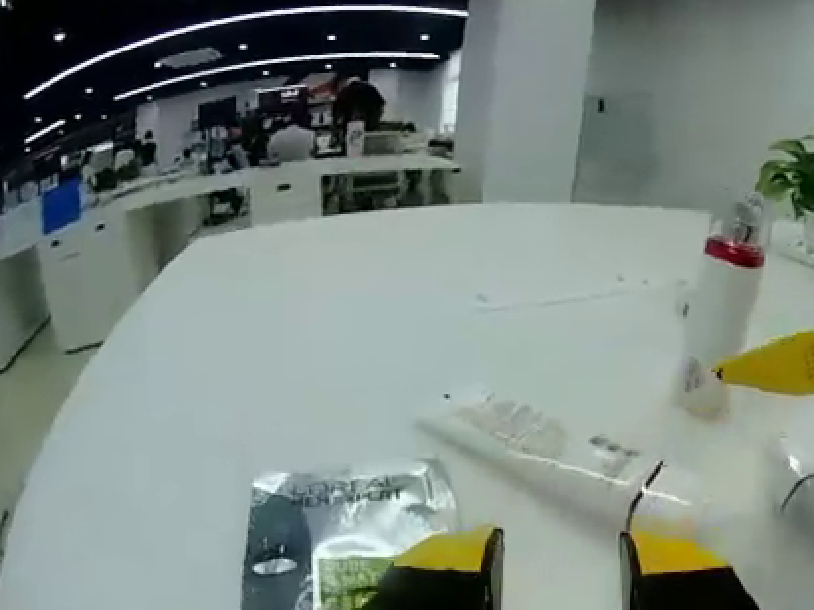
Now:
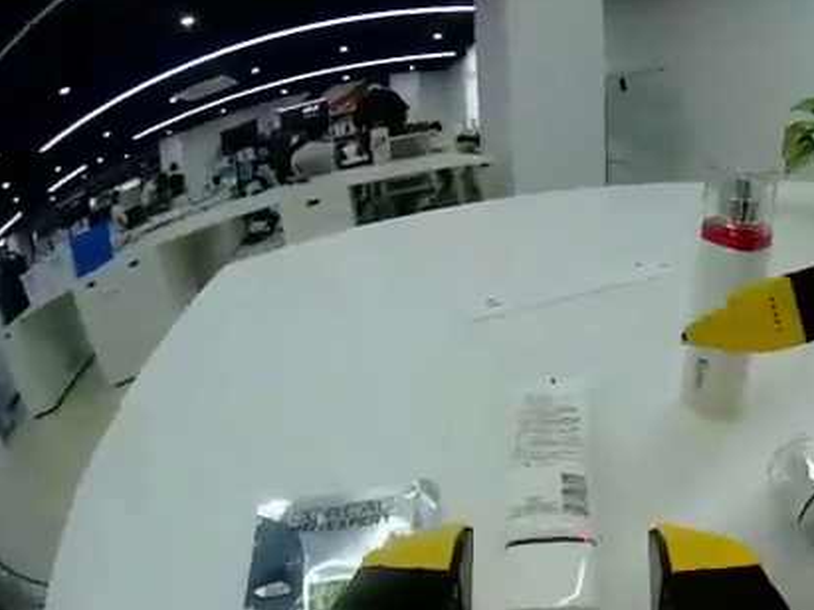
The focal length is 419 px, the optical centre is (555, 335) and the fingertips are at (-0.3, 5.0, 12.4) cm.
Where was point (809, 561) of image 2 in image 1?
[794, 538]
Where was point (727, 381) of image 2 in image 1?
[719, 388]
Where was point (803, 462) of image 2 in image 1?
[785, 456]
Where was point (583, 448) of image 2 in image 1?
[580, 441]
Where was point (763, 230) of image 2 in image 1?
[758, 265]
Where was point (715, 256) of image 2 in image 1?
[715, 284]
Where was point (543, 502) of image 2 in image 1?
[547, 485]
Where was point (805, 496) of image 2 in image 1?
[789, 484]
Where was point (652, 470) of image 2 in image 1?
[647, 460]
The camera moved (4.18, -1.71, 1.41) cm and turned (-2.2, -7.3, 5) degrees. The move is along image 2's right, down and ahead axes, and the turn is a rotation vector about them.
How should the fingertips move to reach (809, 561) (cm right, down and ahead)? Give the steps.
Same point in image 1: (794, 538)
Lens distortion: significant, but it mostly cancels in the depth
Without the rotation = (794, 538) rotated by (2.2, 7.3, -5) degrees = (884, 510)
Parallax in x = 884 - 809 = 75 px
Pixels from centre = 884 - 555 = 329 px
Depth = (focal length * move right - pixels from centre * move ahead) / parallax = (419 * 4.18 - 329 * 1.41) / 75 = (1751.42 - 463.89) / 75 = 1287.53 / 75 = 17.2 cm
Right of the camera ~ 13.7 cm
Down from the camera ~ 12.2 cm
Offset = (right, down, depth) - fingertips = (13.7, 12.2, 17.2) - (-0.3, 5.0, 12.4) = (14.0, 7.2, 4.8) cm
Between the fingers? no
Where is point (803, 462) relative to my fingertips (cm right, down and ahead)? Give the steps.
Same point in image 1: (785, 456)
Lens distortion: significant, but it mostly cancels in the depth
Without the rotation = (785, 456) rotated by (2.2, 7.3, -5) degrees = (867, 424)
Parallax in x = 867 - 803 = 64 px
Pixels from centre = 867 - 555 = 312 px
Depth = (focal length * move right - pixels from centre * move ahead) / parallax = (419 * 4.18 - 312 * 1.41) / 64 = (1751.42 - 439.92) / 64 = 1311.5 / 64 = 20.5 cm
Right of the camera ~ 14.4 cm
Down from the camera ~ 7.3 cm
Offset = (right, down, depth) - fingertips = (14.4, 7.3, 20.5) - (-0.3, 5.0, 12.4) = (14.7, 2.3, 8.1) cm
Between the fingers? no
